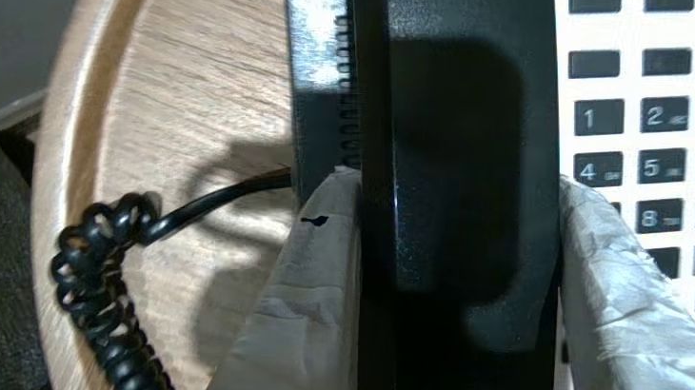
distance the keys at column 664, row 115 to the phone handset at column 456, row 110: 9.8 centimeters
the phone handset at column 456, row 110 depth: 9.5 centimeters
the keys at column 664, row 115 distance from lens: 16.3 centimeters
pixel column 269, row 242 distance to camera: 22.9 centimeters
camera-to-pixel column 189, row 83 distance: 22.3 centimeters
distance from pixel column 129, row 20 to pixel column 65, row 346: 11.0 centimeters
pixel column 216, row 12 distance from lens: 22.3 centimeters
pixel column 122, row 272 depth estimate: 21.6 centimeters
